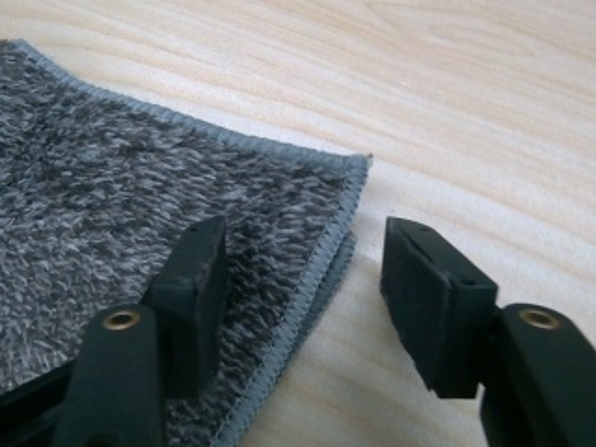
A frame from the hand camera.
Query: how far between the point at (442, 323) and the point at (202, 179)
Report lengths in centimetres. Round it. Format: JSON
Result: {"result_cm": 6}
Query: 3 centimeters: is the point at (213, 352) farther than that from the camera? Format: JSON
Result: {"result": true}
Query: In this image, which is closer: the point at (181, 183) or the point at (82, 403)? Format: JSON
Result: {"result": "point at (82, 403)"}
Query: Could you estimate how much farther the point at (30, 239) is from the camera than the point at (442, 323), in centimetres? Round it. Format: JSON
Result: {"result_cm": 2}
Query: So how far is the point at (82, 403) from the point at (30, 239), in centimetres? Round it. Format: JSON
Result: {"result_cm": 6}
